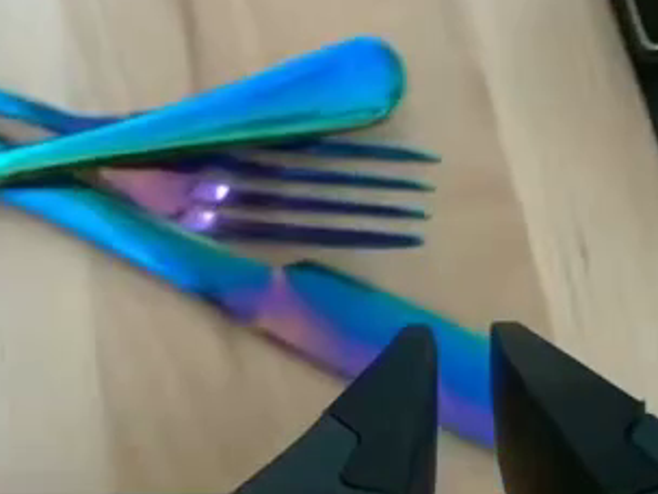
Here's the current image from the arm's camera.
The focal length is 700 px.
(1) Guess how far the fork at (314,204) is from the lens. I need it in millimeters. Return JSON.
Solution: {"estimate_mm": 152}
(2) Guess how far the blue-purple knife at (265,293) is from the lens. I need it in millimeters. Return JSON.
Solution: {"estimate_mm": 142}
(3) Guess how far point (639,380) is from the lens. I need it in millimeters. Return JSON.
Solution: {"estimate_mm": 155}
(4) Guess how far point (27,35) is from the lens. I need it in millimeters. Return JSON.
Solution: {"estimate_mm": 150}
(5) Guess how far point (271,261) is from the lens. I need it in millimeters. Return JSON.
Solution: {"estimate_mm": 146}
